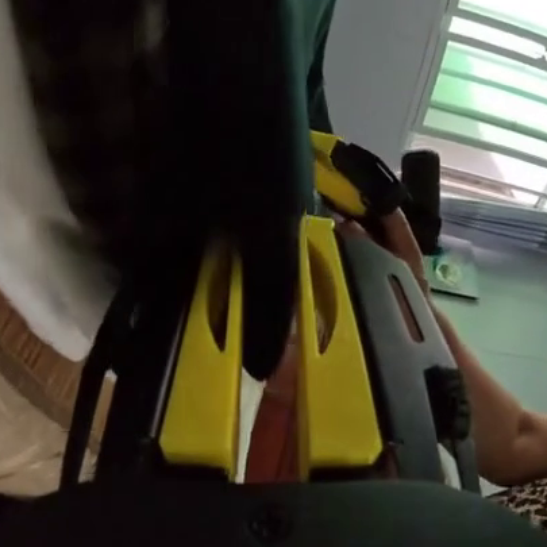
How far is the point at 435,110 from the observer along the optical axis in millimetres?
2524

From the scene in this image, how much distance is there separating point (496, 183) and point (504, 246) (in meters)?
0.661

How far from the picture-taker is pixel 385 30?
1992 mm

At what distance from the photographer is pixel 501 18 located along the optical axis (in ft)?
6.041

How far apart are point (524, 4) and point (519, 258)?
2.256m

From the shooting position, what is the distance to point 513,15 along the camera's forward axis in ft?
5.911

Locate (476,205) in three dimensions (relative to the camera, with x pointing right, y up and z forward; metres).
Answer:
(1.757, 0.548, 2.997)

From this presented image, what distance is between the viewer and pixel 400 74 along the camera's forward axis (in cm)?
220.6

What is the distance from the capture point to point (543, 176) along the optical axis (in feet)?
8.937

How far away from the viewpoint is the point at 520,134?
2478 millimetres

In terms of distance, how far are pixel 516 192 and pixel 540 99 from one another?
0.934 metres

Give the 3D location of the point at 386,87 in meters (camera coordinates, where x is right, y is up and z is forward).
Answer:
(0.769, 1.231, 2.288)

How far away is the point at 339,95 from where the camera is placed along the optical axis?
2.405 m

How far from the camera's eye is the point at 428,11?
183.8 cm

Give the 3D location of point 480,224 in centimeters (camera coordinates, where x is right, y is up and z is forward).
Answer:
(186.9, 40.1, 313.7)
